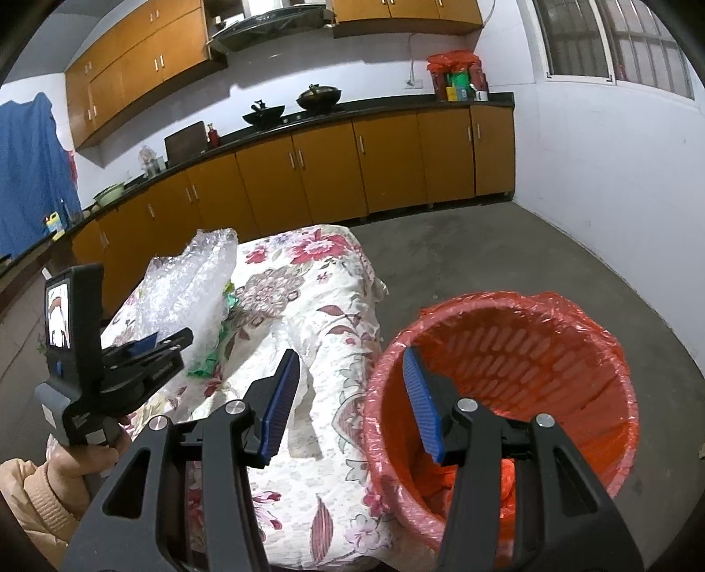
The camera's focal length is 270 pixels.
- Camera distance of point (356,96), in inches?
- About 69.7 inches
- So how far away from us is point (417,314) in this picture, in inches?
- About 41.3 inches
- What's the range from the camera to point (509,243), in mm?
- About 1339 millimetres
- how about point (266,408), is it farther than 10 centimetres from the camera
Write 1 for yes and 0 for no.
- 0
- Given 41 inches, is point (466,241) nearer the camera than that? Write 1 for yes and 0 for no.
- 0
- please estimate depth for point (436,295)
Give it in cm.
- About 111.9 centimetres
